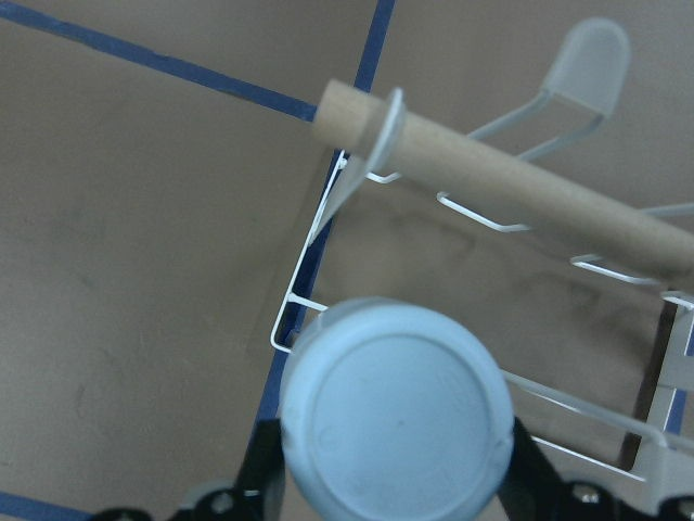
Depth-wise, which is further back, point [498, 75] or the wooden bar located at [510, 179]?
That would be point [498, 75].
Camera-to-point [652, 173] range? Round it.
It's roughly 31cm from the lens.
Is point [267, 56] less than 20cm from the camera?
no
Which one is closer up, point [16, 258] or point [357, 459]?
point [357, 459]
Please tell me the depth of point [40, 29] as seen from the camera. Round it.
It's about 26cm away.
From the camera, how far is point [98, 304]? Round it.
Point [98, 304] sits about 26cm away.
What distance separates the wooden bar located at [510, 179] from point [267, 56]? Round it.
21cm or so.
